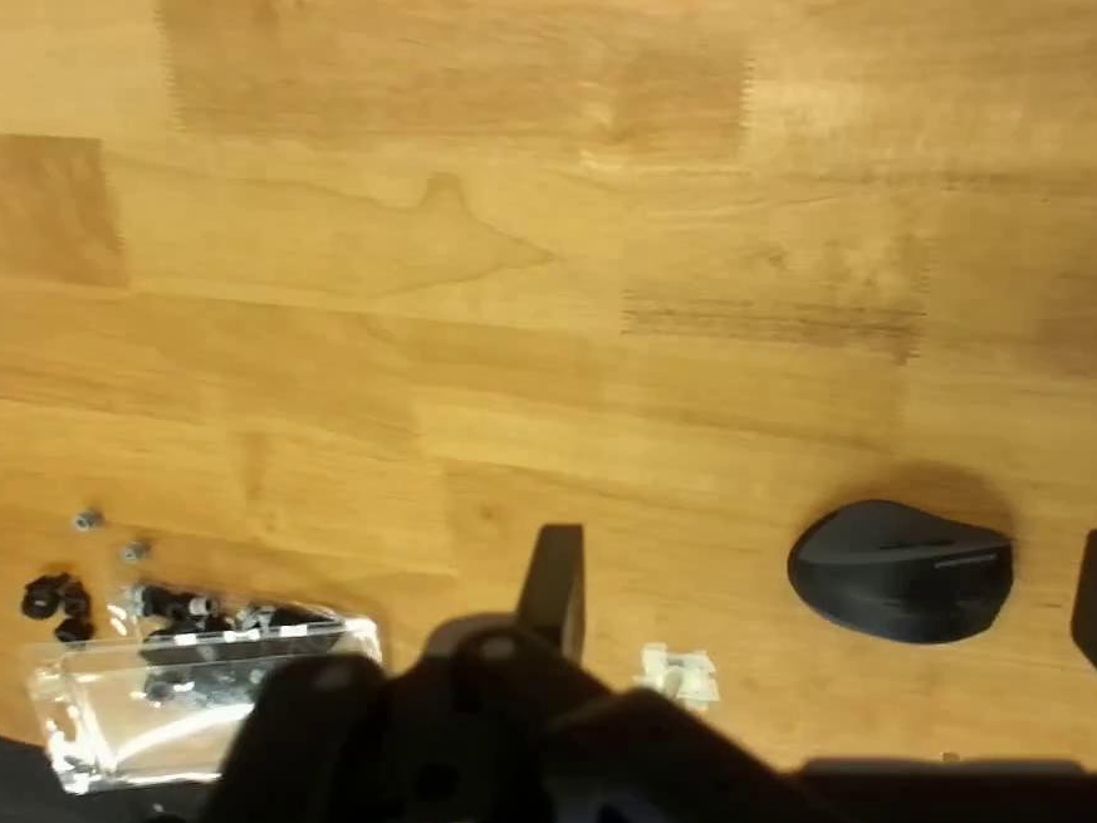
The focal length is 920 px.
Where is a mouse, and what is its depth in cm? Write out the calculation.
Pixel: (902, 573)
Edge pixels: (794, 543), (1004, 604)
Size in pixels = √((1004 - 794)² + (604 - 543)²) = 219 px
Real size ≈ 10.2 cm
Depth = focal length × real size / size in pixels = 920 × 10.2 / 219 = 42.8 cm
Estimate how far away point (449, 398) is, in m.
0.48
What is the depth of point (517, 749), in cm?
10.5
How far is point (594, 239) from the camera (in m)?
0.42
